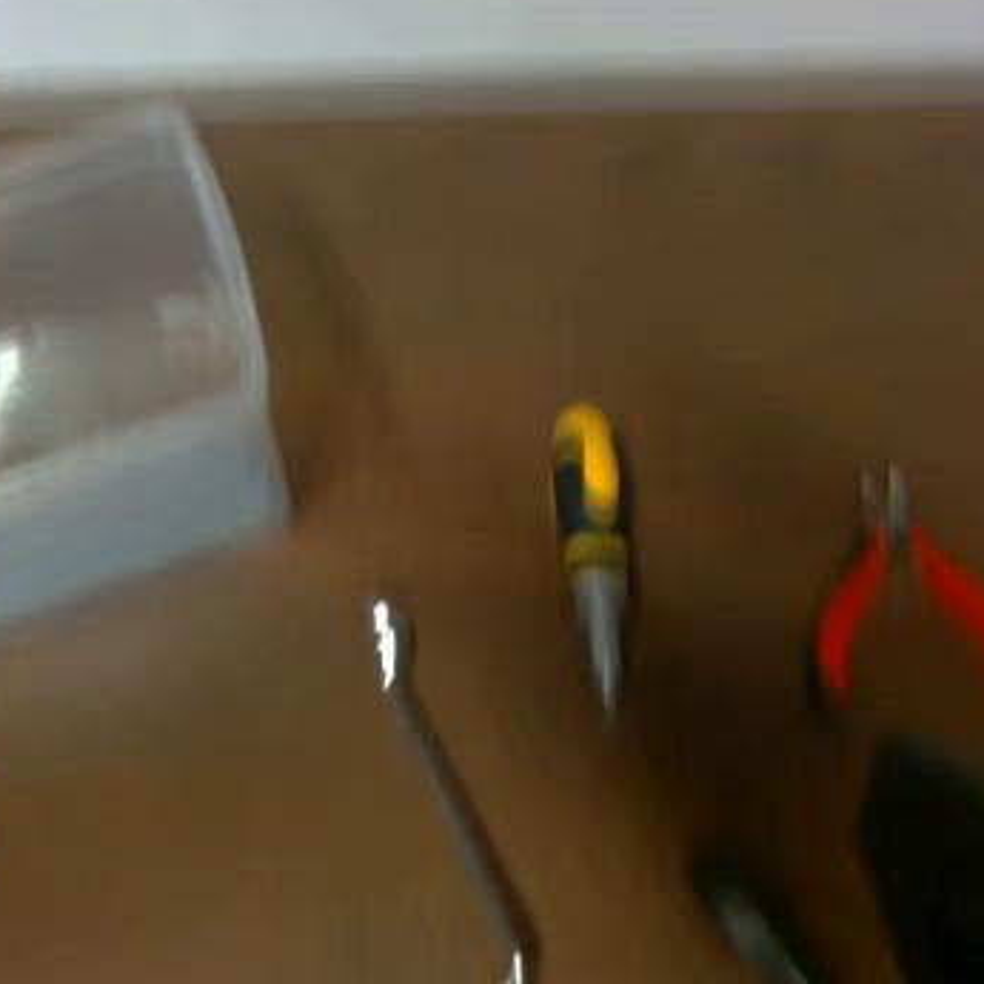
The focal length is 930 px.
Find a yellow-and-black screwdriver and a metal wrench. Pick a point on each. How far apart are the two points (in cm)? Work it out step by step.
Yellow-and-black screwdriver: at (586, 457), depth ≈ 36.9 cm
Metal wrench: at (392, 628), depth ≈ 36.9 cm
Difference in the image plane ≈ 10.3 cm
Depth difference = 36.9 − 36.9 = 0.0 cm
Straight-line distance = √(difference in the image plane² + depth difference²) = √(10.3² + 0.0²) = 10.3 cm
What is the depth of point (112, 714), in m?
0.362
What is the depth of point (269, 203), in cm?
53.6
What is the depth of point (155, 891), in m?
0.321
